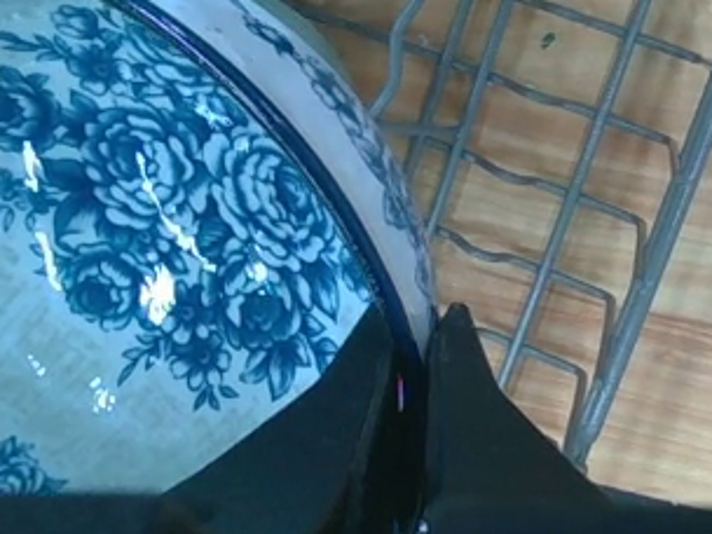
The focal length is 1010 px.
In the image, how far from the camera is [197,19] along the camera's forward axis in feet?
0.40

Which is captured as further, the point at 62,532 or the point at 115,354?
the point at 115,354

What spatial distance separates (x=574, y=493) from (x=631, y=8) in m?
0.28

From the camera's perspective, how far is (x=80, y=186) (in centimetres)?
18.5

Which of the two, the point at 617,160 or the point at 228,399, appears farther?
the point at 617,160

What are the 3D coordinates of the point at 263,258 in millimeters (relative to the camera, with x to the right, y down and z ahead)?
(-16, -2, 183)

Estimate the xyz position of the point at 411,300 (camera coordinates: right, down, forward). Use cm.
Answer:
(0.7, 0.4, 12.3)

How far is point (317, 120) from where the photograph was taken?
0.405ft

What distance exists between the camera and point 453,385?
0.11 metres

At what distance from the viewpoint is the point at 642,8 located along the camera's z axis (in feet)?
1.05

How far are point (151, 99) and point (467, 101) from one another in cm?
19.1

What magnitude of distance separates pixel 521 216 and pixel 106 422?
0.652ft

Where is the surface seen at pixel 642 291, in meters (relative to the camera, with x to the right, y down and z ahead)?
(0.074, 0.006, 0.254)

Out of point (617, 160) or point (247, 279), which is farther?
point (617, 160)

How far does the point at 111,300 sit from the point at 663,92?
8.44 inches

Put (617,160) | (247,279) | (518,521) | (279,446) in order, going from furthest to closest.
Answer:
(617,160) → (247,279) → (279,446) → (518,521)

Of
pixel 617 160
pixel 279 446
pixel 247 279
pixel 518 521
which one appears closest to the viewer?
pixel 518 521

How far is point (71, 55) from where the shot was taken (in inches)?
6.44

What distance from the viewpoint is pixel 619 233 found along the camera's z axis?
1.142 ft

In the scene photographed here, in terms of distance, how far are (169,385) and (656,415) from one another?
220mm

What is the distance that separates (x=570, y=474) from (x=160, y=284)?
0.12 metres

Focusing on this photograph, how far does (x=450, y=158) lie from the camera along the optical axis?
0.35 meters

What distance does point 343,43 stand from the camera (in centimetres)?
36.2
